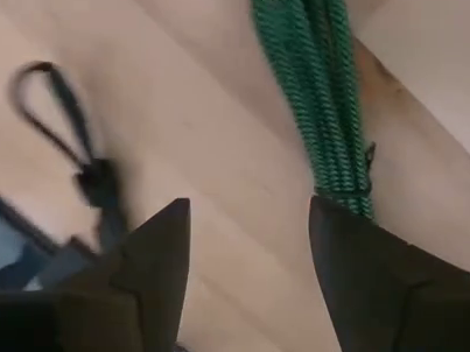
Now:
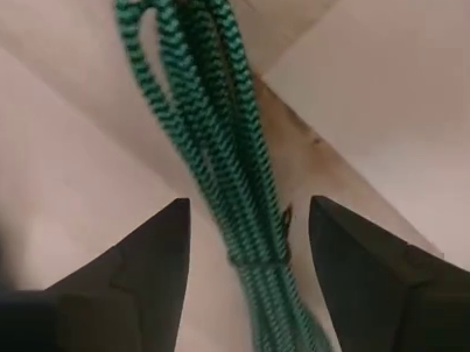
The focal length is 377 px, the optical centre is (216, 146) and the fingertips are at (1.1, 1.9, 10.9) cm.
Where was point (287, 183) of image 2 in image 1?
[371, 125]
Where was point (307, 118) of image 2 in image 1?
[392, 69]
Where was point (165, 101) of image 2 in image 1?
[283, 56]
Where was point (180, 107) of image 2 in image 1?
[293, 59]
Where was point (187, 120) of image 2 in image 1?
[298, 72]
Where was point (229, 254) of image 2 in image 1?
[317, 184]
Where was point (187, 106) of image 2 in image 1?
[299, 58]
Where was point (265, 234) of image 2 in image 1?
[350, 169]
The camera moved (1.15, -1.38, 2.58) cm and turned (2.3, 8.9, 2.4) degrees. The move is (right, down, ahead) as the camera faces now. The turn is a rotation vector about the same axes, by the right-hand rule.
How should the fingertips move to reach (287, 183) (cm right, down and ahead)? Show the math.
In image 1: (371, 125)
Lens distortion: small
Corrected for the turn = (371, 125) rotated by (-2.3, -8.9, -2.4) degrees = (305, 136)
Disparity in y = 136 − 183 = -47 px
Pixels from centre = 136 − 146 = -10 px
Depth = (focal length × move down − pixels from centre × move ahead) / disparity = (377 × (-1.38) − (-10) × 2.58) / (-47) = (-520.26 − (-25.8)) / (-47) = -494.46 / (-47) = 10.5 cm
Right of the camera = (x − centre x) × depth / focal length = (287 − 216) × 10.5 / 377 = 2.0 cm
Down from the camera = (y − centre y) × depth / focal length = (183 − 146) × 10.5 / 377 = 1.0 cm
From the fingertips = (right, down, depth) − fingertips = (2.0, 1.0, 10.5) − (1.1, 1.9, 10.9) = (0.9, -0.9, -0.4) cm
Would closing now pinch that exact spot? yes
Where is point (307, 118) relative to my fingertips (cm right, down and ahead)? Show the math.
In image 1: (392, 69)
Lens distortion: small
Corrected for the turn = (392, 69) rotated by (-2.3, -8.9, -2.4) degrees = (321, 83)
Disparity in y = 83 − 118 = -35 px
Pixels from centre = 83 − 146 = -63 px
Depth = (focal length × move down − pixels from centre × move ahead) / disparity = (377 × (-1.38) − (-63) × 2.58) / (-35) = (-520.26 − (-162.54)) / (-35) = -357.72 / (-35) = 10.2 cm
Right of the camera = (x − centre x) × depth / focal length = (307 − 216) × 10.2 / 377 = 2.5 cm
Down from the camera = (y − centre y) × depth / focal length = (118 − 146) × 10.2 / 377 = -0.8 cm
From the fingertips = (right, down, depth) − fingertips = (2.5, -0.8, 10.2) − (1.1, 1.9, 10.9) = (1.4, -2.7, -0.7) cm
Would closing now pinch that exact spot? no
